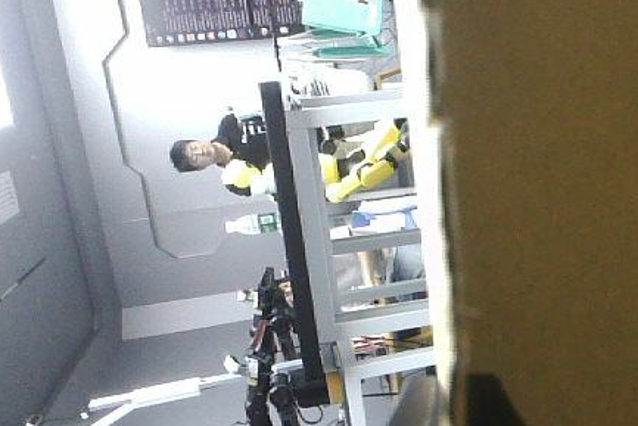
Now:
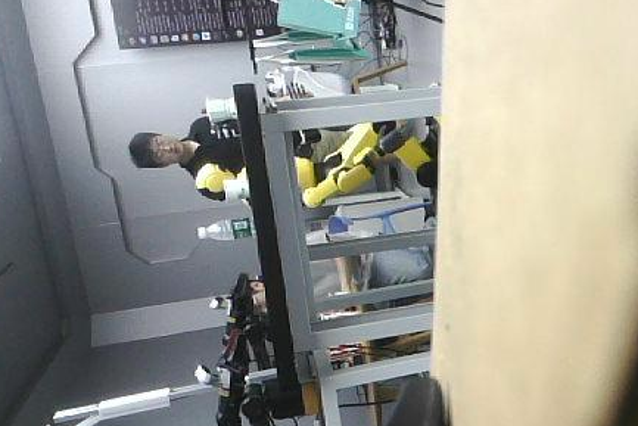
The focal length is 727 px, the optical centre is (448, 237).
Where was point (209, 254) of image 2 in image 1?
[237, 248]
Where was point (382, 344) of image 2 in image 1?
[405, 336]
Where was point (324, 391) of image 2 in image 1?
[349, 381]
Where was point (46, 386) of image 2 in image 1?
[79, 378]
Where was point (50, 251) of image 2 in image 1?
[83, 246]
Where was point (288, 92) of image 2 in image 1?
[311, 89]
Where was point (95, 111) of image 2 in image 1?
[124, 109]
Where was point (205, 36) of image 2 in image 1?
[231, 34]
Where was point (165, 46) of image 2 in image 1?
[192, 44]
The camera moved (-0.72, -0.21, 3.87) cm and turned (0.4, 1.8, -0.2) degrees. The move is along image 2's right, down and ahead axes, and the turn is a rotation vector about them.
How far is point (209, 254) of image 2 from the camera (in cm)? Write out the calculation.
In image 1: (237, 248)
Lens distortion: small
Corrected for the turn = (237, 248) rotated by (-0.4, -1.8, 0.2) degrees = (212, 252)
Disparity in x = 212 - 209 = 3 px, too small to triangulate
Estimated depth: about 524.5 cm
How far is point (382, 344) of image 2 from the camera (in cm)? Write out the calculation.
In image 1: (405, 336)
Lens distortion: small
Corrected for the turn = (405, 336) rotated by (-0.4, -1.8, 0.2) degrees = (382, 341)
Disparity in y = 341 - 344 = -3 px, too small to triangulate
Estimated depth: about 217.9 cm
